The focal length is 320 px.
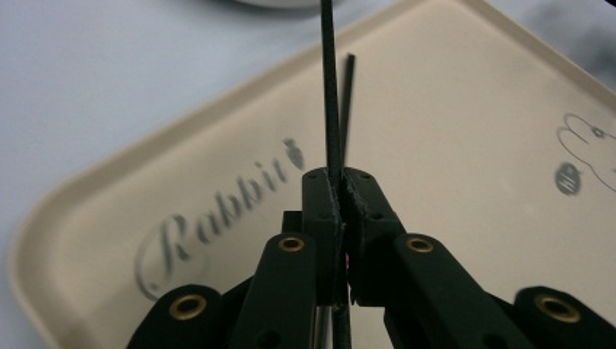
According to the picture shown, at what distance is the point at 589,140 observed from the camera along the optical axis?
9.67 inches

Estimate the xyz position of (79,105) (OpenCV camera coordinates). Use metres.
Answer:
(-0.121, -0.037, 0.165)

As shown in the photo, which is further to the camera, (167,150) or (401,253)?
(167,150)

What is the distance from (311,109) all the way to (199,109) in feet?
0.220

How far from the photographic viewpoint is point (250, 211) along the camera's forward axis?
0.517 ft

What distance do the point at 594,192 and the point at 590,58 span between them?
0.174 m

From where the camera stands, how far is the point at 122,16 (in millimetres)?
200

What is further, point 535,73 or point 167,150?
point 535,73

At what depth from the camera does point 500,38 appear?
0.288 m

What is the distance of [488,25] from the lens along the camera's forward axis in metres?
0.292

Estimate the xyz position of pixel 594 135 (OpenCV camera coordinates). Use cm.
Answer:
(22.9, -3.1, 25.0)

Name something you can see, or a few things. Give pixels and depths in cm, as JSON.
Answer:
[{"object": "tray", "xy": [472, 109], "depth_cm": 23.2}, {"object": "held chopstick", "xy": [329, 93], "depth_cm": 12.7}]

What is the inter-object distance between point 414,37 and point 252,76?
0.145 m

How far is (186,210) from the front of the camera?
0.496ft

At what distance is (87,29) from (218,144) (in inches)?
4.40

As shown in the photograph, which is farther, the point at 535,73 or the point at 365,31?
the point at 535,73

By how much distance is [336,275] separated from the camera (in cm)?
7.9

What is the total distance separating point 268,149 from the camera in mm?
177
